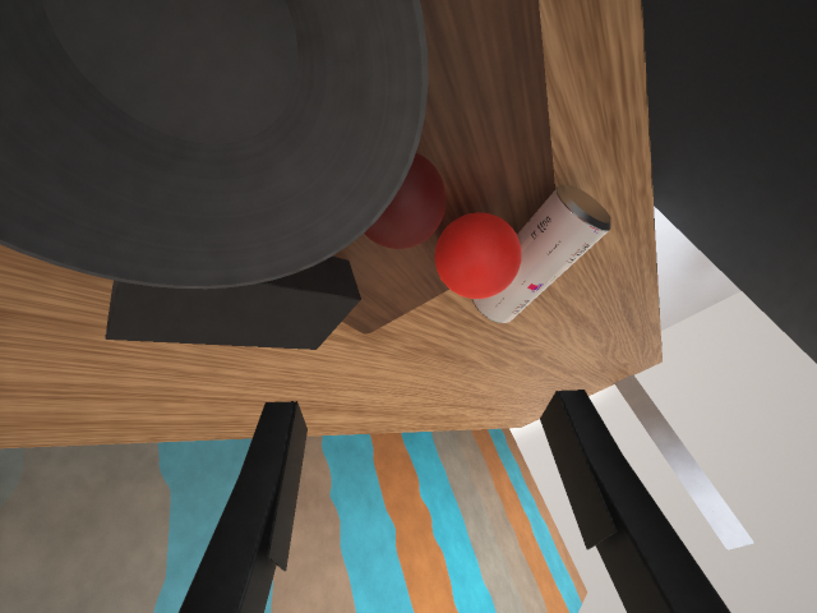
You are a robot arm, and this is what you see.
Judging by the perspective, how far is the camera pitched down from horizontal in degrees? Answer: approximately 30°
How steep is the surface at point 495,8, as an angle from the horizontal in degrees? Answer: approximately 0°
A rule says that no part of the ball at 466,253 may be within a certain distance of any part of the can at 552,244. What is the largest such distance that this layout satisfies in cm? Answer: approximately 1.7 centimetres
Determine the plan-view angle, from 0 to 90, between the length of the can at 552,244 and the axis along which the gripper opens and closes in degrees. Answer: approximately 66°
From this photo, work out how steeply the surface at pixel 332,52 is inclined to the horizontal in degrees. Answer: approximately 60°
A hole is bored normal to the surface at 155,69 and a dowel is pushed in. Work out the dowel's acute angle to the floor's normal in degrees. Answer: approximately 0°
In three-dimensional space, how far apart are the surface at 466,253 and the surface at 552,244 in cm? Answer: approximately 8.4 centimetres
